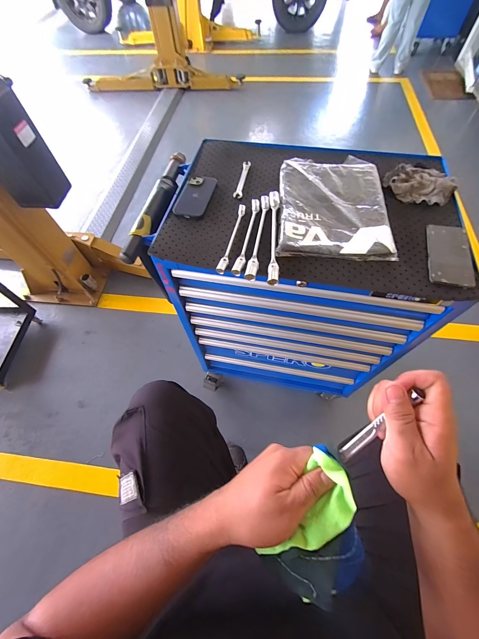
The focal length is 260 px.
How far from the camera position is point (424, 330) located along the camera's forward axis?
2.087 ft

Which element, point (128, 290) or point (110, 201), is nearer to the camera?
point (128, 290)

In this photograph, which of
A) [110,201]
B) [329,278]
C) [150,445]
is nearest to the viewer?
[150,445]

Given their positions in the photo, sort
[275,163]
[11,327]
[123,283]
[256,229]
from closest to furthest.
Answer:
[256,229]
[275,163]
[11,327]
[123,283]

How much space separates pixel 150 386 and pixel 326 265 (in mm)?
444

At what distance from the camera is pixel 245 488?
10.37 inches

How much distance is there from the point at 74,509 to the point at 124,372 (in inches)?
25.11

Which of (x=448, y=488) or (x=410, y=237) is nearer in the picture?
(x=448, y=488)

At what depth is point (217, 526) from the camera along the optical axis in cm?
25.0

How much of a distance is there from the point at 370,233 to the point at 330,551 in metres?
0.55

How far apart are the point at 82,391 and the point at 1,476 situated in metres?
0.50

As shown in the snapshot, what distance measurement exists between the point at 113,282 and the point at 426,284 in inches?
72.30

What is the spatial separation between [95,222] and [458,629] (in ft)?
8.01

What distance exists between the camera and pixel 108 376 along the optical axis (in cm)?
145.5

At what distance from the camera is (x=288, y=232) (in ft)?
1.88

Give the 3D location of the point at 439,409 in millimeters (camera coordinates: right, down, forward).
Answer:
(173, 78, 229)

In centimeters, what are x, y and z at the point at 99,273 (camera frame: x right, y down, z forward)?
(-94.0, -30.9, 177.6)

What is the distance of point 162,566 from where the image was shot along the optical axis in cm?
25.2

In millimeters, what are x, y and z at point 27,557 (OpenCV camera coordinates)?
(-897, 1005, 1116)

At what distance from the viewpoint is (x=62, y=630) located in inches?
9.55

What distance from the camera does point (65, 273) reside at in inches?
63.29

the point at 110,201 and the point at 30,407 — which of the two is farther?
the point at 110,201

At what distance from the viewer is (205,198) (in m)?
0.66
